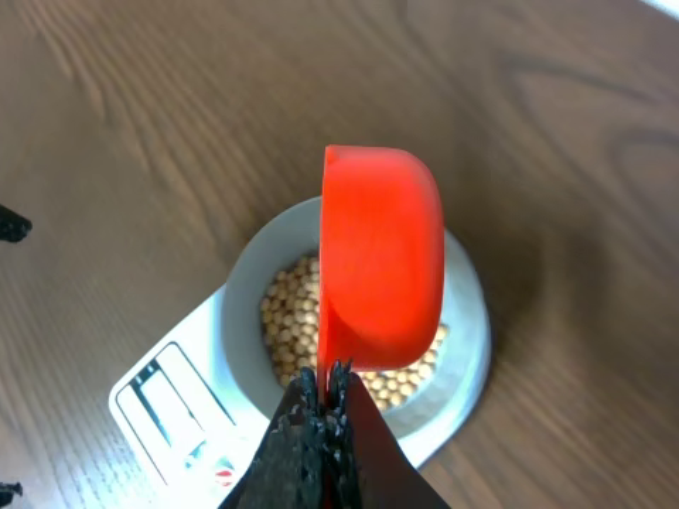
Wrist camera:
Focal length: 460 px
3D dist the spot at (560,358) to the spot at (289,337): 158mm
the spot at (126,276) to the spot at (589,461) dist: 311mm
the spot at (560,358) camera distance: 272mm
